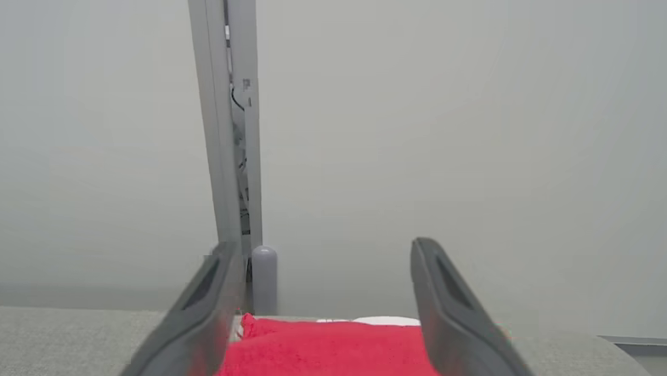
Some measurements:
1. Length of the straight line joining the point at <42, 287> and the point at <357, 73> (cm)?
Straight line: 62.2 cm.
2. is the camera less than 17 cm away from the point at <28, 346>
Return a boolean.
False
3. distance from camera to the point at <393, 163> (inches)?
The point at <393, 163> sits about 23.1 in away.
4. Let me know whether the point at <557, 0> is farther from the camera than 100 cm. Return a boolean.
False
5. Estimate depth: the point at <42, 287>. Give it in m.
It's 0.676 m away.
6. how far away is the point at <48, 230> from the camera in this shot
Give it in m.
Somewhere near 0.627 m.
